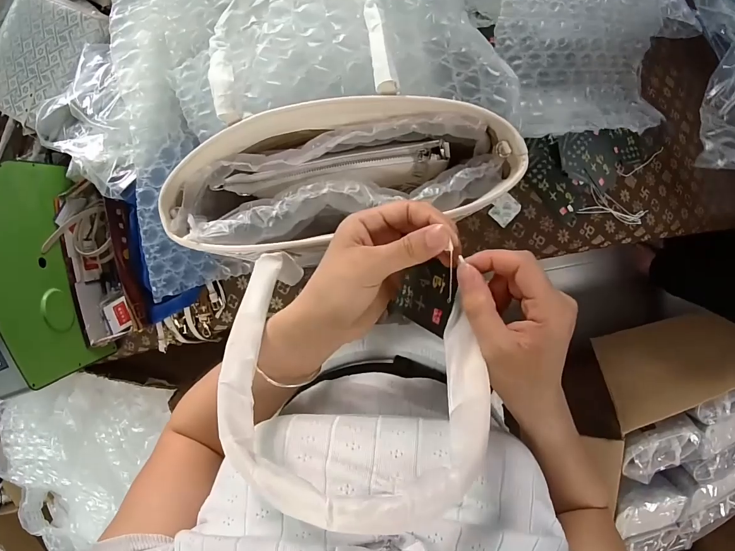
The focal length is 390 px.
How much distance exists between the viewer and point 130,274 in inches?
22.39

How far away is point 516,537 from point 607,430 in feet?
2.679

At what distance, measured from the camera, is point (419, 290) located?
31.5 cm

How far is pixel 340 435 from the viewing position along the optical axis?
0.796 ft

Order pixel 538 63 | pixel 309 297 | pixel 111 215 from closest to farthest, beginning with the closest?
pixel 309 297 → pixel 538 63 → pixel 111 215

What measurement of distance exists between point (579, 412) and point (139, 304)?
0.994 metres

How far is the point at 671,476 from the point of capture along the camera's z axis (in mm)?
863

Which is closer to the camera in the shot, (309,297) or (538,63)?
(309,297)

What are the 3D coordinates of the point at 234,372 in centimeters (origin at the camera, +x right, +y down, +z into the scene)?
(-8.7, 6.1, 23.7)

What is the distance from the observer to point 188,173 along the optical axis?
0.335 m

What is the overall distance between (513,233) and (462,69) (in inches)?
10.77

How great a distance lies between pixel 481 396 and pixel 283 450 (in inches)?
5.03

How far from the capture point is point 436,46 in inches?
15.18

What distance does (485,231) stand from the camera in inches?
22.75

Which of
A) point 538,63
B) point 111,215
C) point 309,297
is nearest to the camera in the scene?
point 309,297

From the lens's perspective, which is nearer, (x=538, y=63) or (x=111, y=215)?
(x=538, y=63)

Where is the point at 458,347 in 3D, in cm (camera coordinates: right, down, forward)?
(5.9, 4.5, 24.2)

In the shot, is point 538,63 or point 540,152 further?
point 540,152

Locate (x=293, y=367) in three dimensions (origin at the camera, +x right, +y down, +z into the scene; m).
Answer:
(-0.056, 0.069, 0.286)

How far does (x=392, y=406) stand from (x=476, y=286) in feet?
0.475

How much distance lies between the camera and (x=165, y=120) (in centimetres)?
45.7

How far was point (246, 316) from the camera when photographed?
0.905 ft

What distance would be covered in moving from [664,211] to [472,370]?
59.9 cm
